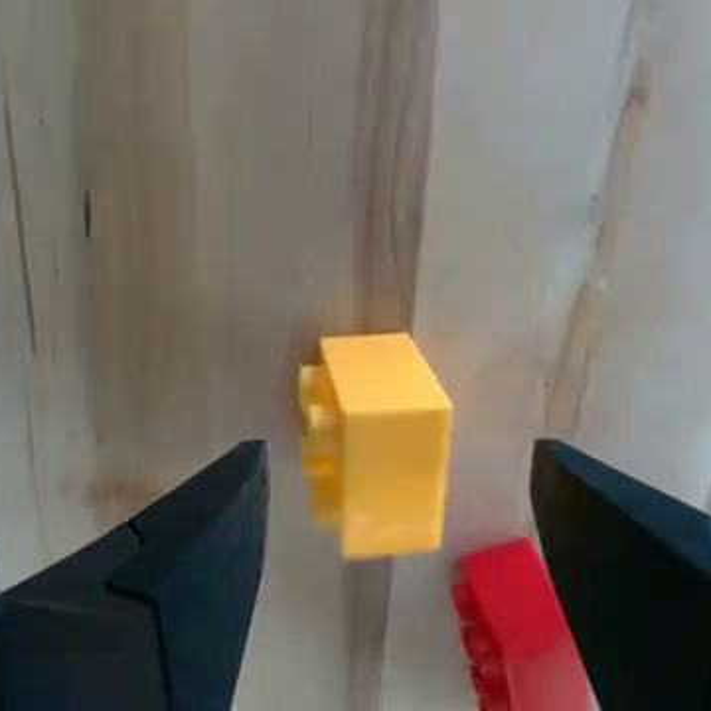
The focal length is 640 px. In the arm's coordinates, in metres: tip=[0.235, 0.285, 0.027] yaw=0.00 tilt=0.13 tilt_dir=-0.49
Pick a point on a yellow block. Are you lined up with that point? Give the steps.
Yellow block: at (376, 405)
Where the gripper would land: (401, 450)
Offset right in the image ~ -0.004 m
Offset up in the image ~ 0.008 m
Image right, in the arm's axes = (cos(yaw), sin(yaw)) = (cos(0.00), sin(0.00)) = (1.000, 0.000)
Image up, in the arm's axes = (-sin(yaw), cos(yaw)) = (0.000, 1.000)
Move = offset right * image right + offset up * image up = -0.004 * (1.000, 0.000) + 0.008 * (0.000, 1.000) = (-0.004, 0.008) m
New position = tip + move = (0.235, 0.285) + (-0.004, 0.008) = (0.231, 0.293) m
Distance to move = sqrt((-0.004)**2 + 0.008**2) = 0.009 m
Lined up (within 0.02 m)? 0.009 < 0.02, so yes
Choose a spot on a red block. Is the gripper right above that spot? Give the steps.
Red block: at (528, 678)
Where the gripper would land: (401, 450)
Offset right in the image ~ 0.034 m
Offset up in the image ~ -0.067 m
Image right, in the arm's axes = (cos(yaw), sin(yaw)) = (cos(0.00), sin(0.00)) = (1.000, 0.000)
Image up, in the arm's axes = (-sin(yaw), cos(yaw)) = (0.000, 1.000)
Move = offset right * image right + offset up * image up = 0.034 * (1.000, 0.000) + (-0.067) * (0.000, 1.000) = (0.034, -0.067) m
New position = tip + move = (0.235, 0.285) + (0.034, -0.067) = (0.269, 0.218) m
Distance to move = sqrt(0.034**2 + (-0.067)**2) = 0.075 m
Lined up (within 0.02 m)? 0.075 >= 0.02, so no
